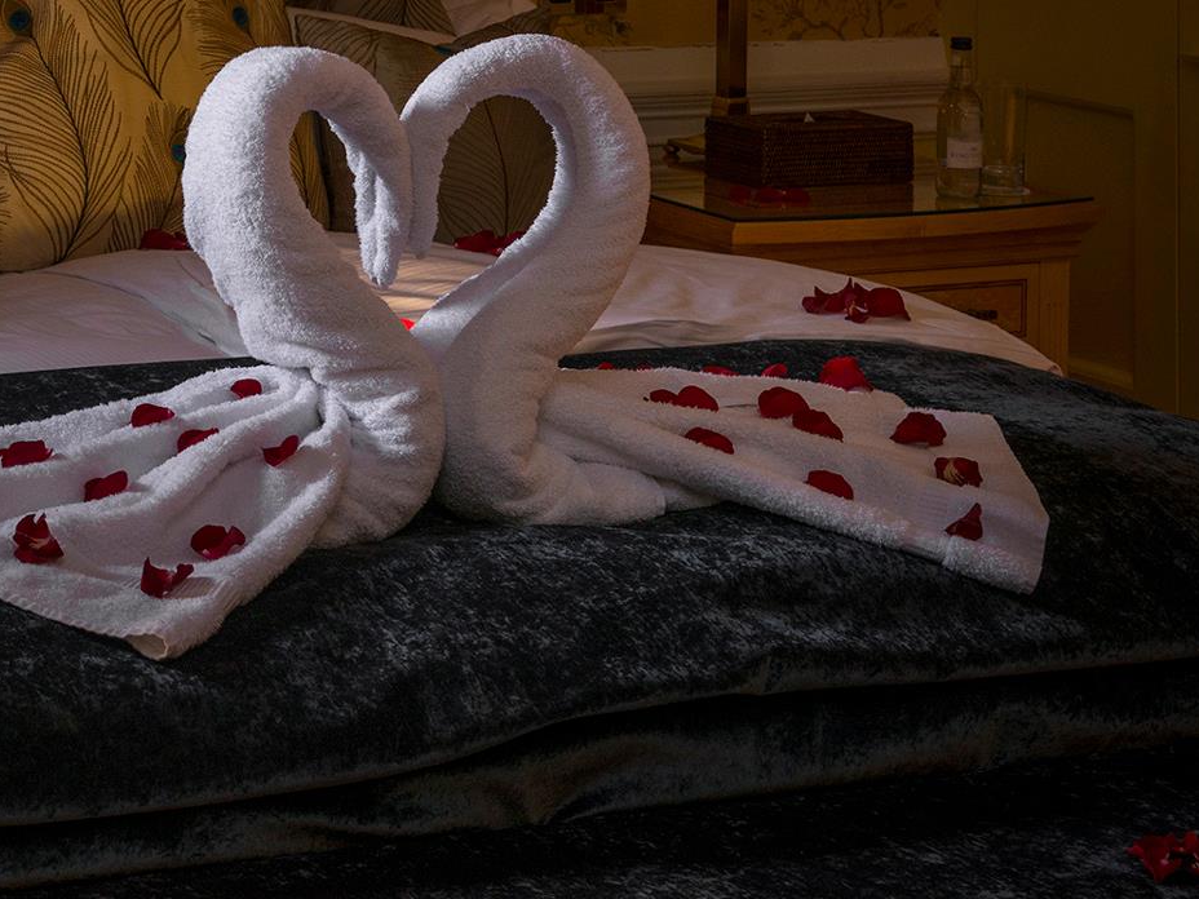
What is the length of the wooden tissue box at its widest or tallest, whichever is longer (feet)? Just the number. 0.9
